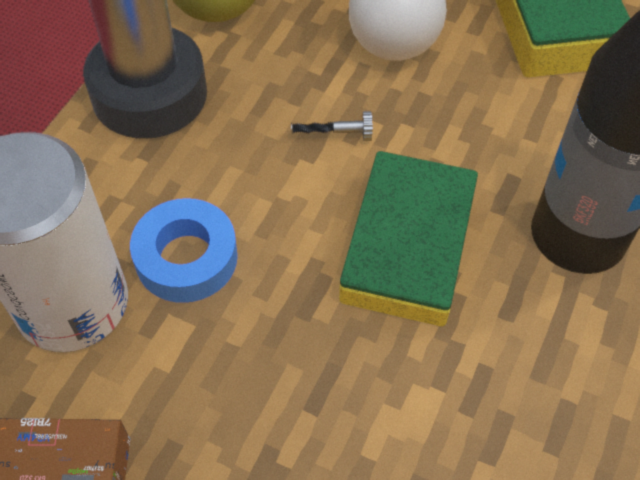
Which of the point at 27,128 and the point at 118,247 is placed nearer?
the point at 118,247

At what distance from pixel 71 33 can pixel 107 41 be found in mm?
1166

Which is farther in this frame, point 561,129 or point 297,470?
point 561,129

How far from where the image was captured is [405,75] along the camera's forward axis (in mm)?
619

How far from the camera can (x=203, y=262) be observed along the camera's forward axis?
1.684ft

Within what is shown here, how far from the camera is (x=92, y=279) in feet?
1.50

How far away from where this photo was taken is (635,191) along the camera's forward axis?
1.512ft

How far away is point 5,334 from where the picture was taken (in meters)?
0.51

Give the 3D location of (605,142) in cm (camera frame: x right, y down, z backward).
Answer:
(14.2, -4.8, -43.9)

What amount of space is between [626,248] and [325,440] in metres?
0.21

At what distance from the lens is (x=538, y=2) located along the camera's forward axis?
1.985 feet

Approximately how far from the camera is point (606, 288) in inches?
20.74

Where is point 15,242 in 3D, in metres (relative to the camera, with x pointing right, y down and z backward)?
(-0.139, 0.001, -0.403)

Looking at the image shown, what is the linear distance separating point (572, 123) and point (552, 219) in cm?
7.1

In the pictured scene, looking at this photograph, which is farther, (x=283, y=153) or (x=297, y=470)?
(x=283, y=153)

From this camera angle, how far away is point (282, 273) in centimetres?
53.2

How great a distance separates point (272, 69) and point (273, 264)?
160mm
